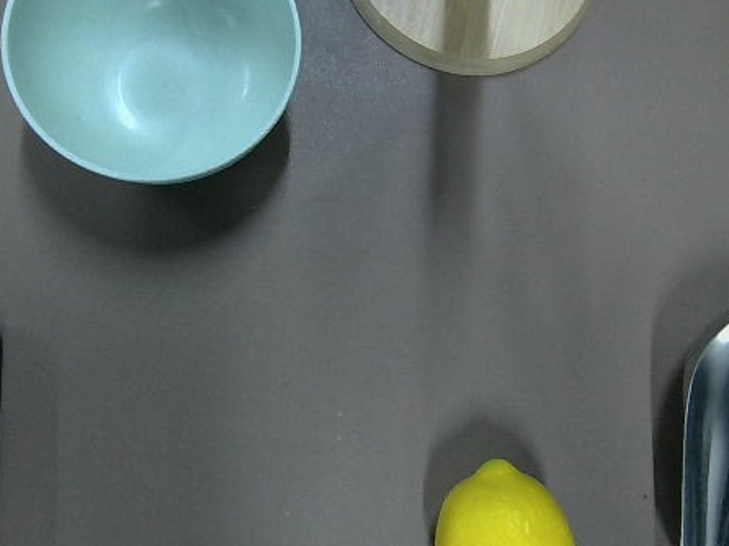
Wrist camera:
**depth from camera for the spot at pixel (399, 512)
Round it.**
15in

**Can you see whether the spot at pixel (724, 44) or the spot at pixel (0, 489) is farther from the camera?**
the spot at pixel (724, 44)

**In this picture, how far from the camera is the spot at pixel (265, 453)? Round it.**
15in

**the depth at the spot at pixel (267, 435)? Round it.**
15in

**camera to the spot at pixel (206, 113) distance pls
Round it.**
15in

